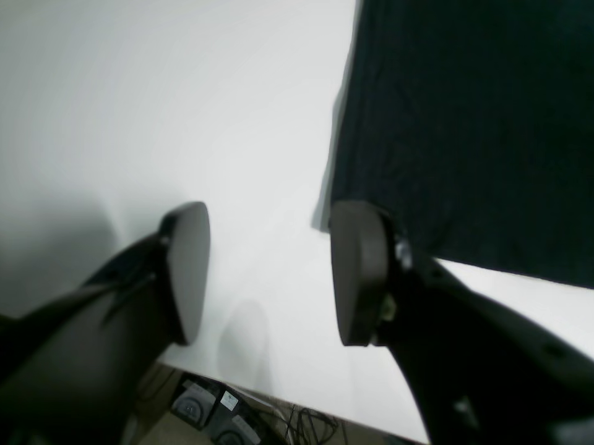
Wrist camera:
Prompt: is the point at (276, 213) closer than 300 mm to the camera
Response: yes

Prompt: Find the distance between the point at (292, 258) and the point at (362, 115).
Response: 111 mm

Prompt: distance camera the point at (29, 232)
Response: 223 mm

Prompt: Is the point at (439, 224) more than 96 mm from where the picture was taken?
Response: yes

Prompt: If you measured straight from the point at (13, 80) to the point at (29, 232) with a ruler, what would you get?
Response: 143 mm

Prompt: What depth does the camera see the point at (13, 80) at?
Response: 266 mm

